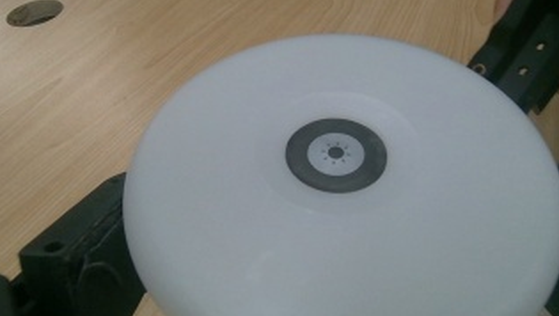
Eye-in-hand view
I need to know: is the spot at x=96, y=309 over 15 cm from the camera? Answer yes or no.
No.

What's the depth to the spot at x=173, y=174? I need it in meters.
Approximately 0.065 m.

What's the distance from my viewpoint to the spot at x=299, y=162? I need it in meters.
Approximately 0.066 m.

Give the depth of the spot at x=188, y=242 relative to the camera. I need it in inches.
Approximately 2.2 in.

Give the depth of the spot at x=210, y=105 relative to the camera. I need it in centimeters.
Approximately 7.7 cm.

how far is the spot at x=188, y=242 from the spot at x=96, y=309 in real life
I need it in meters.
Approximately 0.026 m.

